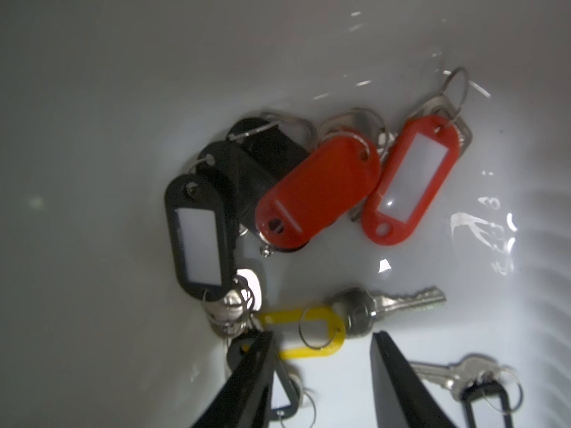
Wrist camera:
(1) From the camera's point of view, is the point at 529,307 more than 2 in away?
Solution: yep
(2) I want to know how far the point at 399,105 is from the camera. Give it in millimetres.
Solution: 83 mm
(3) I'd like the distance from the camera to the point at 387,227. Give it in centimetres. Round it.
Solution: 9 cm
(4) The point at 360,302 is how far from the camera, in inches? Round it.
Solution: 4 in
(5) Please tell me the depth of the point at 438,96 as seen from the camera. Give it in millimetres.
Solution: 80 mm
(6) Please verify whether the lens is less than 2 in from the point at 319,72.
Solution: nope
